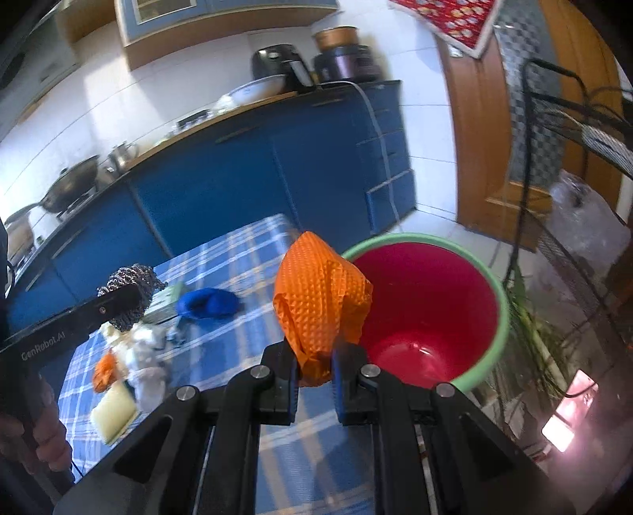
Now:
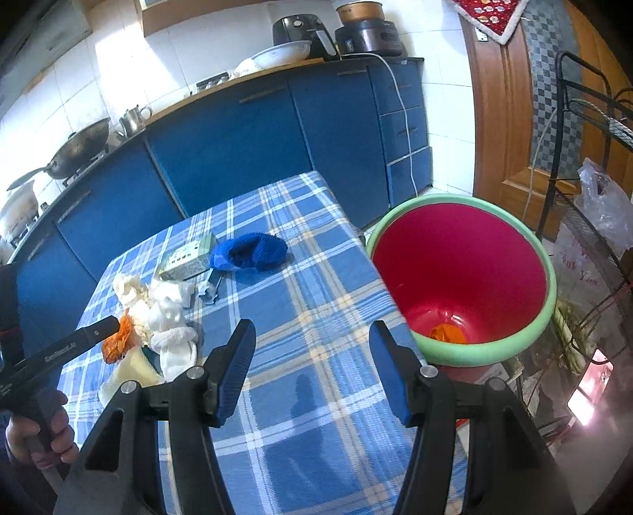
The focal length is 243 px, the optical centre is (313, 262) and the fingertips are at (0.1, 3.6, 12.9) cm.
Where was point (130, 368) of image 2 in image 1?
[115, 398]
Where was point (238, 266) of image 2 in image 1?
[197, 316]
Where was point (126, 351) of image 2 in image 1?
[110, 383]
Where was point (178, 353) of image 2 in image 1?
[149, 389]
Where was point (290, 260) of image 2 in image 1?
[243, 310]
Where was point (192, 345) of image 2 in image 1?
[161, 383]
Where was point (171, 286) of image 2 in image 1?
[146, 330]
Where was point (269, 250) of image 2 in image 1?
[221, 303]
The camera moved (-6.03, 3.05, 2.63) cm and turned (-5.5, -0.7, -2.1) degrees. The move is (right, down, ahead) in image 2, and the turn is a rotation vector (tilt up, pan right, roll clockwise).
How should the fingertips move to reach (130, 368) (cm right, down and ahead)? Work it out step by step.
In image 1: (115, 398)
Lens distortion: too large to triangulate
Depth by eye ≈ 17.9 cm
Right of the camera ≈ -18.8 cm
Down from the camera ≈ 10.9 cm
From the fingertips = (right, down, depth) − fingertips = (-18.8, 10.9, 17.9) − (0.1, 3.6, 12.9) = (-18.9, 7.3, 5.0) cm
Between the fingers? no
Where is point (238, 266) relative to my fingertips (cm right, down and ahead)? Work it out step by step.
In image 1: (197, 316)
Lens distortion: too large to triangulate
Depth by eye ≈ 24.3 cm
Right of the camera ≈ -7.8 cm
Down from the camera ≈ 0.5 cm
From the fingertips = (right, down, depth) − fingertips = (-7.8, 0.5, 24.3) − (0.1, 3.6, 12.9) = (-7.9, -3.1, 11.4) cm
Between the fingers? no
